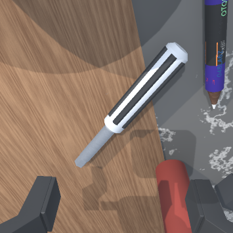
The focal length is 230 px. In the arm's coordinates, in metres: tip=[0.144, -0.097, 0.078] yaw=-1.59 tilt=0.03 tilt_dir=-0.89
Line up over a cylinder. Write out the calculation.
Cylinder: at (176, 210)
Going straight down, the gripper lands at: (122, 124)
Offset right in the picture ≈ 0.042 m
Offset up in the picture ≈ -0.054 m
Picture right, in the arm's axes = (cos(yaw), sin(yaw)) = (cos(-1.59), sin(-1.59)) = (-0.019, -1.000)
Picture up, in the arm's axes = (-sin(yaw), cos(yaw)) = (1.000, -0.019)
Move = offset right · picture right + offset up · picture up = 0.042 · (-0.019, -1.000) + (-0.054) · (1.000, -0.019) = (-0.055, -0.041) m
Goal = tip + move = (0.144, -0.097) + (-0.055, -0.041) = (0.089, -0.138) m
Length of the move = √((-0.055)² + (-0.041)²) = 0.069 m
Lined up already (within 0.02 m)? 0.069 ≥ 0.02, so no
